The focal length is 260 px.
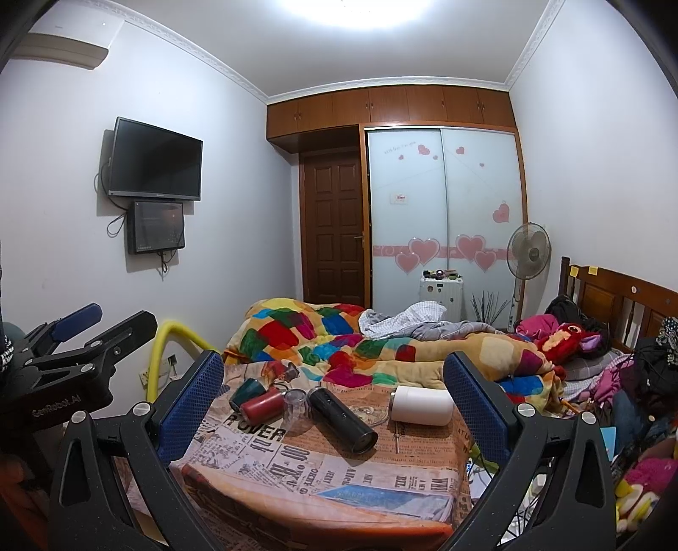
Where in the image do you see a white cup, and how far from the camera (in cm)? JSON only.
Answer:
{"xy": [420, 406], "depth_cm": 48.6}

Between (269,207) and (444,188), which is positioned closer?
(444,188)

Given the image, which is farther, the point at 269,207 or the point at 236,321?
the point at 269,207

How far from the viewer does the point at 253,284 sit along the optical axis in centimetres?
241.9

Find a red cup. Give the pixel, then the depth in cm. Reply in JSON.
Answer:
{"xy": [262, 406], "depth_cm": 55.2}

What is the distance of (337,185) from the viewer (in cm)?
300.8

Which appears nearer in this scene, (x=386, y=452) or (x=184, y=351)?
(x=386, y=452)

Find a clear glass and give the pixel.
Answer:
(297, 409)

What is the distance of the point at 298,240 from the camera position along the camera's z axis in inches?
128.59

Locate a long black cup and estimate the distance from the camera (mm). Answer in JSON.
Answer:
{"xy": [341, 418], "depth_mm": 486}

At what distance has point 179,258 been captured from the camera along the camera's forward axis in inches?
59.39

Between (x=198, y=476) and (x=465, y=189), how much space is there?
254.6cm

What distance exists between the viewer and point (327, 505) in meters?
0.32

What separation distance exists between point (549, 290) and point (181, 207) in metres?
2.69

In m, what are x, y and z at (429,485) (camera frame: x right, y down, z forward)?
(0.177, 0.369, 0.339)

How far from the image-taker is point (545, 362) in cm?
68.6

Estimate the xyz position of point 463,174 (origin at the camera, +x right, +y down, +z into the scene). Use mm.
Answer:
(1204, -959, 2017)

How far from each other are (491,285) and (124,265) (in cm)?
278.5

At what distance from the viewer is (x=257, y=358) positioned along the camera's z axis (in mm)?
979

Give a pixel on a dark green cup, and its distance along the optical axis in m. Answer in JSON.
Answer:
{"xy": [245, 390], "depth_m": 0.592}

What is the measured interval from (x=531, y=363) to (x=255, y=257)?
2.33 metres

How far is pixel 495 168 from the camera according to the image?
74.89 inches
